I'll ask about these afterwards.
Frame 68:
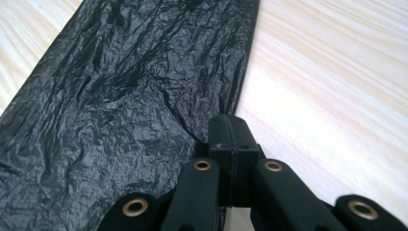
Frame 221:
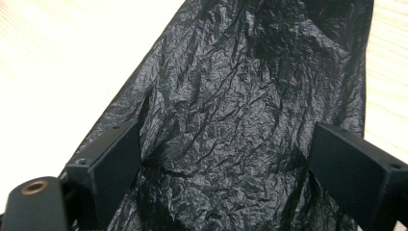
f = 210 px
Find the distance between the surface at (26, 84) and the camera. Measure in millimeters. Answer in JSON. {"result_mm": 124}
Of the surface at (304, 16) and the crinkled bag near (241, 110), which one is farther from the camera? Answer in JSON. {"result": "surface at (304, 16)"}
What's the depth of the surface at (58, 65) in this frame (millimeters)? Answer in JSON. {"result_mm": 131}
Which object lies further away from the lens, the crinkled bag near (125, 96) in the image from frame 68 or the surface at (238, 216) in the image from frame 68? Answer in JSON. {"result": "crinkled bag near (125, 96) in the image from frame 68"}
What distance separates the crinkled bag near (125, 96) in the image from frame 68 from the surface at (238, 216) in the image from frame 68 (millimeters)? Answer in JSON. {"result_mm": 98}
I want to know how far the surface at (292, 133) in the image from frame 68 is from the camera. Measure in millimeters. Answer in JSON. {"result_mm": 118}
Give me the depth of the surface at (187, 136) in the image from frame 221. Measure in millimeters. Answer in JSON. {"result_mm": 112}
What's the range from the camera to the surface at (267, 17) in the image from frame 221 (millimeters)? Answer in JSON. {"result_mm": 150}
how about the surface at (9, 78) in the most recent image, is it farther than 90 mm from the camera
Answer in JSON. {"result": true}
